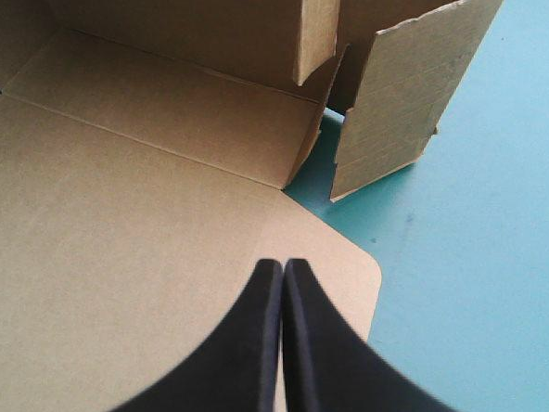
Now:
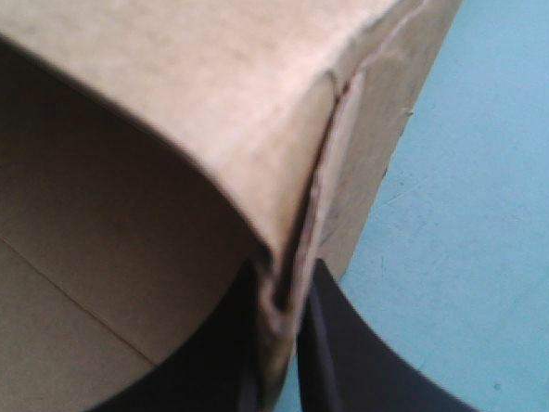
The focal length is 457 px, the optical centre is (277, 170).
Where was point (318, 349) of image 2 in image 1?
on the gripper
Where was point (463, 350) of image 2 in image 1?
[348, 222]
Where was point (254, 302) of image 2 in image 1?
on the gripper
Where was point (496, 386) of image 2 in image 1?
[369, 237]
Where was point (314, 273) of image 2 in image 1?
on the gripper
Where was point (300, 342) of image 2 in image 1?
on the gripper
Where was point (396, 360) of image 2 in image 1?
on the gripper
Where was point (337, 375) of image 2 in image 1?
on the gripper
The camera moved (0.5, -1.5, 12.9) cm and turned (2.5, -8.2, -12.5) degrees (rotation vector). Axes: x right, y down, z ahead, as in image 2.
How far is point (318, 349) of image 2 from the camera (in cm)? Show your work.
Same point in image 1: it moves with the camera, so can't triangulate
Depth by eye: about 7.8 cm
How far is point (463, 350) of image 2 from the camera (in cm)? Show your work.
Same point in image 1: (348, 222)
Lens distortion: small
Corrected for the turn = (348, 222) rotated by (-2.5, 8.2, 12.5) degrees = (401, 266)
Parallax in y = 266 - 350 = -84 px
Pixels from centre = 266 - 170 = 96 px
Depth = (focal length * move down - pixels from centre * move ahead) / parallax = (457 * (-1.5) - 96 * 12.9) / (-84) = (-685.5 - 1238.4) / (-84) = -1923.9 / (-84) = 22.9 cm
